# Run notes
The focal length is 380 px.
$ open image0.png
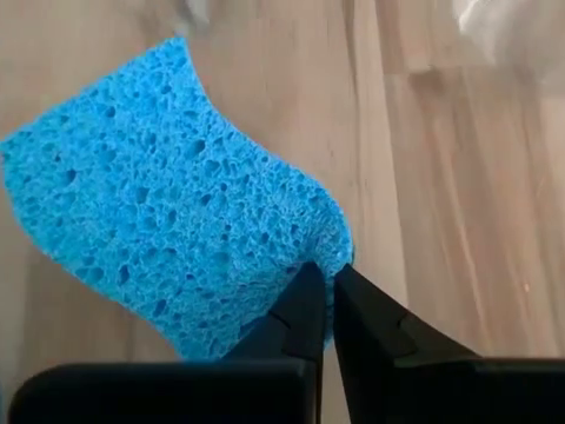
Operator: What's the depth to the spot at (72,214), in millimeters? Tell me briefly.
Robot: 110 mm.
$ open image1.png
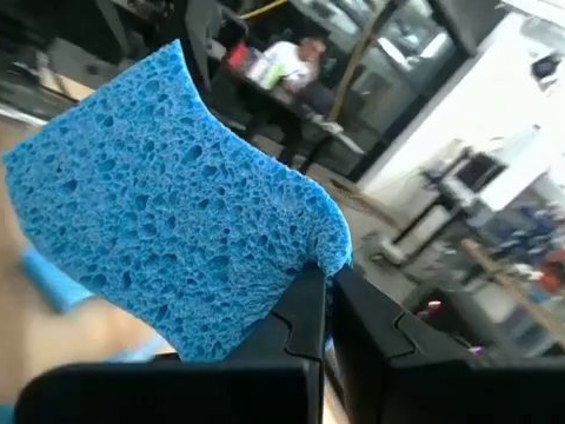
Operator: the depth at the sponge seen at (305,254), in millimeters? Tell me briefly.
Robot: Close to 115 mm.
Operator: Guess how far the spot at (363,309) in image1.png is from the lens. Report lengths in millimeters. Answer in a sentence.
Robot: The camera is 75 mm from the spot at (363,309) in image1.png.
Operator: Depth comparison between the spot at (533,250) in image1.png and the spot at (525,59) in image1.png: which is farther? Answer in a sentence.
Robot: The spot at (525,59) in image1.png is the more distant one.
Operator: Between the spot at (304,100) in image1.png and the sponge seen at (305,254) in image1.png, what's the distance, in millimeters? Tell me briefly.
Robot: Just about 3090 mm.
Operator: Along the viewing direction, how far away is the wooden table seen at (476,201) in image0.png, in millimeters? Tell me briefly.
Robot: About 128 mm.
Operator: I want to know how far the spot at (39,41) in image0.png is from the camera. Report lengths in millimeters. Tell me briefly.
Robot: 167 mm from the camera.
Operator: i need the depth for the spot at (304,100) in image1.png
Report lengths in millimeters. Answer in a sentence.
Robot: It's 3063 mm away.
